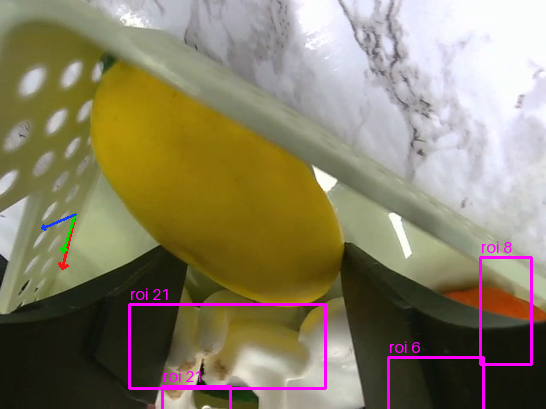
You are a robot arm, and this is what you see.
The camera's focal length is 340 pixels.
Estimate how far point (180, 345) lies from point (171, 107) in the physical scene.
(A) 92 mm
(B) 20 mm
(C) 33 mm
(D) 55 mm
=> A
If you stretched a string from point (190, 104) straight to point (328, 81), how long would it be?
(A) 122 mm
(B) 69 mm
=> B
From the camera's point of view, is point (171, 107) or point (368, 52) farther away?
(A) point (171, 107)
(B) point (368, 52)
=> B
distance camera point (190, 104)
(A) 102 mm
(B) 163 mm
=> A
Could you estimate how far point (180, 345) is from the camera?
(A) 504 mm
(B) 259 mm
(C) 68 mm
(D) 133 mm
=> D
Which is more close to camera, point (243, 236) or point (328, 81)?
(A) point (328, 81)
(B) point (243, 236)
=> B
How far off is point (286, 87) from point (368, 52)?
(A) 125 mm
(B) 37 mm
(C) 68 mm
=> B
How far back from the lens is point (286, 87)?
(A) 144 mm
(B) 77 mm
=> A
